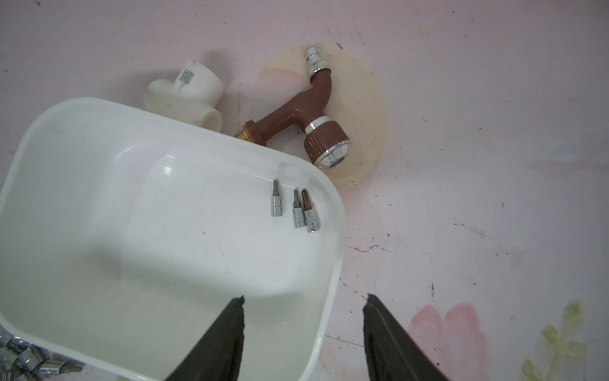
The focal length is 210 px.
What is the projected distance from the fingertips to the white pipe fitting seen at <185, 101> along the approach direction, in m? I'd say 0.132m.
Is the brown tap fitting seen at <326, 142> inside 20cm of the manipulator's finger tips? yes
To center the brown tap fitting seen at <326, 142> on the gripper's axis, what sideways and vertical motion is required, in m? Move the gripper 0.019m right and 0.039m up.
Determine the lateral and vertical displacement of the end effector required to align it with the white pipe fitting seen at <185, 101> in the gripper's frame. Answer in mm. It's 103mm left and 67mm up.
